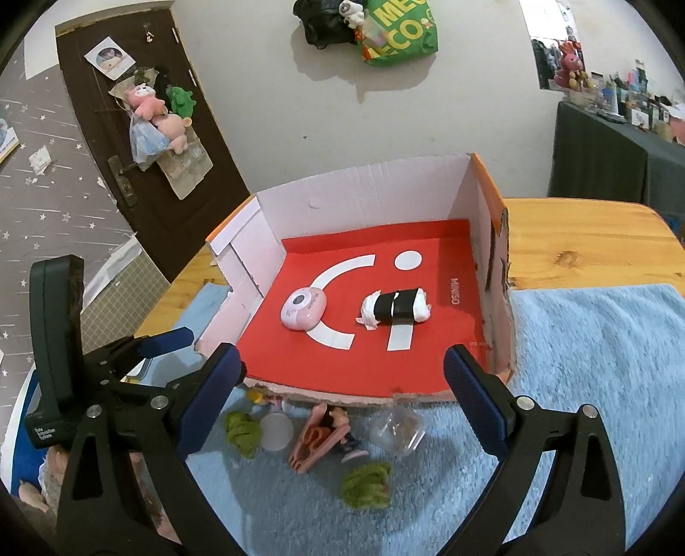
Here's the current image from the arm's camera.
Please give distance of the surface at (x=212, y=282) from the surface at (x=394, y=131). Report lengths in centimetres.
107.8 centimeters
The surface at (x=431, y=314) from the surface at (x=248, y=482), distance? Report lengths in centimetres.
22.2 centimeters
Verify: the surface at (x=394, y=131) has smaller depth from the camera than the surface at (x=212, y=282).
no
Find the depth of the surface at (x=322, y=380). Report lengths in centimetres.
21.2 centimeters
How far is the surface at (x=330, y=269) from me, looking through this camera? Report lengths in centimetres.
33.2 centimeters
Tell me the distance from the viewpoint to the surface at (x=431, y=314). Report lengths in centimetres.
22.9 centimeters
